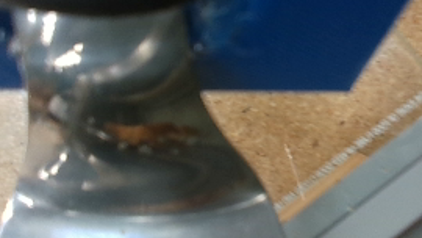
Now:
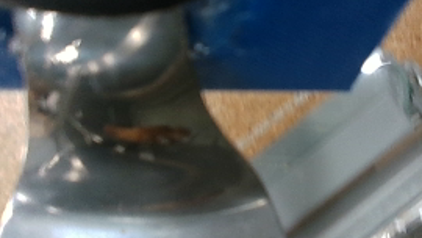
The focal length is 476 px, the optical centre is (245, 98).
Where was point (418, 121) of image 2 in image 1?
out of view
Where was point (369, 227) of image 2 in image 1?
out of view
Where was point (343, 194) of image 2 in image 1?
[409, 234]
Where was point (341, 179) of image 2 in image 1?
[407, 218]
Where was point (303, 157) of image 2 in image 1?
[371, 197]
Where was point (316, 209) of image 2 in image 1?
out of view
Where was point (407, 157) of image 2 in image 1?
out of view
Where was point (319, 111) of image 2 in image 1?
[385, 153]
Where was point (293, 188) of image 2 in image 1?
[361, 227]
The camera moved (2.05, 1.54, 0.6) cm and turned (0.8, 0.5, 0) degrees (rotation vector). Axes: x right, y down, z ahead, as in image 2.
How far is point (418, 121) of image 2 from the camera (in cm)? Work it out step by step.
In image 1: out of view, so can't triangulate
Depth by eye ≈ 14.4 cm
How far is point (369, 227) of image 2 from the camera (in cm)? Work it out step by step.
In image 1: out of view, so can't triangulate
Depth by eye ≈ 13.1 cm
